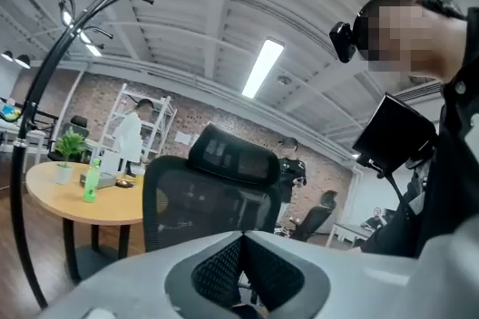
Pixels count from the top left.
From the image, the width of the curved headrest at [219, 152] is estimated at 14.5cm.
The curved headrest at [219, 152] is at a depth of 40.9cm.
